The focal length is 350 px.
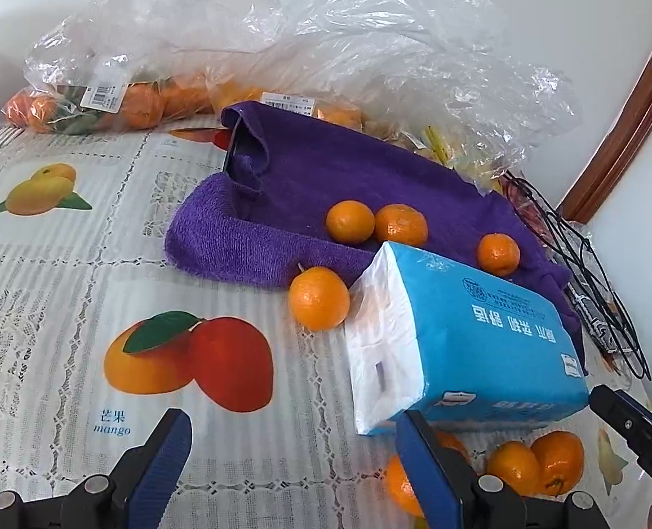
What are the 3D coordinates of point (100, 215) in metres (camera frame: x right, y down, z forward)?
(-0.145, -0.038, 0.191)

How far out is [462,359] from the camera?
0.440 ft

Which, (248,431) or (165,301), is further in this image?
(165,301)

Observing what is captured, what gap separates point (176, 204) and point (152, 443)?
0.592 ft

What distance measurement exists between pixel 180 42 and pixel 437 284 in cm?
24.6

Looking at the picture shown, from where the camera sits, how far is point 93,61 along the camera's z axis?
0.202 m

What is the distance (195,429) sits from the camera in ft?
0.418

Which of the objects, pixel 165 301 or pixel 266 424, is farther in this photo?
pixel 165 301

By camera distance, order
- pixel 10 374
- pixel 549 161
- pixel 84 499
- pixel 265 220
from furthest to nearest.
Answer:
pixel 549 161, pixel 265 220, pixel 10 374, pixel 84 499

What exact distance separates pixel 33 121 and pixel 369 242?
33.3cm

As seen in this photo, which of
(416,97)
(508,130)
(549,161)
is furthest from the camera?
(549,161)

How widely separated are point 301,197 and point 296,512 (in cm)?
22.4

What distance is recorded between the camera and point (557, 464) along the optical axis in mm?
148

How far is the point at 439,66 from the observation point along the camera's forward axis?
0.995ft

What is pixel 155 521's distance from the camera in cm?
6.1

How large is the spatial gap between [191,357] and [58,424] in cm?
7.2

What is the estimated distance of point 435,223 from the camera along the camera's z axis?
339 millimetres

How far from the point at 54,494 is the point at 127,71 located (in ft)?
0.985

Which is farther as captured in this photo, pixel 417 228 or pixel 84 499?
pixel 417 228

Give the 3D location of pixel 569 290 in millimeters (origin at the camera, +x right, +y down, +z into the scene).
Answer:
(337, 18, 392)

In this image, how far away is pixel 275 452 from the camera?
5.25 inches

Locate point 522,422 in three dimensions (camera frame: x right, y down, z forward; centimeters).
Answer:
(12.3, 9.0, 17.2)

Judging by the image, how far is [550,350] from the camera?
6.64 inches
